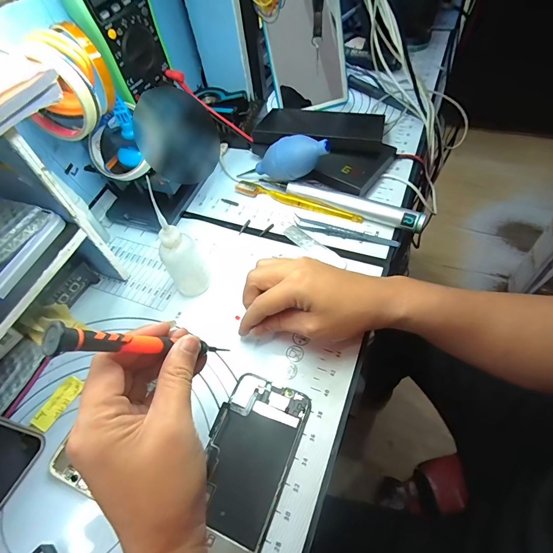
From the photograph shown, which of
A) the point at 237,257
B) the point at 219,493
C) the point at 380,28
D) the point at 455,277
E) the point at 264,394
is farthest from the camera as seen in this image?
the point at 455,277

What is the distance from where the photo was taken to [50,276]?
31.2 cm

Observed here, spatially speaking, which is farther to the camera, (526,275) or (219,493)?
(526,275)

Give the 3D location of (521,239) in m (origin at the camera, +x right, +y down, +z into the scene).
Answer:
(0.904, -0.135, 1.285)

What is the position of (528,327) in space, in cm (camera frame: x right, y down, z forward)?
(21.5, 4.4, 29.8)

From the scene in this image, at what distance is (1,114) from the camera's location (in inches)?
8.88

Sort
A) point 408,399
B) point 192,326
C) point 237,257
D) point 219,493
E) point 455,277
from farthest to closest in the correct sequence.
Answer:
point 455,277 → point 408,399 → point 237,257 → point 192,326 → point 219,493

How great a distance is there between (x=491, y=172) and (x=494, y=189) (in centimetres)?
9.0

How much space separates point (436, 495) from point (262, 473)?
371 mm

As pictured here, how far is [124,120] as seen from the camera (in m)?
0.383

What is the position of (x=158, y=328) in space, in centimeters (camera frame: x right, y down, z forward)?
(-8.1, 3.6, 24.0)

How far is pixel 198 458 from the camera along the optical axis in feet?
0.658

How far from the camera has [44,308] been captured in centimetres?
37.1

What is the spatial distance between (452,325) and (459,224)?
1.191 meters

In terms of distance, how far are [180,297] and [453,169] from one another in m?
1.484

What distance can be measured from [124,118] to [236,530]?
0.408m

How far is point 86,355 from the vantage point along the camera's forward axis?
1.184 feet

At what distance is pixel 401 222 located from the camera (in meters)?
0.399

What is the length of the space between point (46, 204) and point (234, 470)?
284 mm

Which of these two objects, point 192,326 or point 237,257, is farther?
point 237,257

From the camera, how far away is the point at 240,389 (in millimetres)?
324

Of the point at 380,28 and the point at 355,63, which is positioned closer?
the point at 380,28

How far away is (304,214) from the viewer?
0.453m
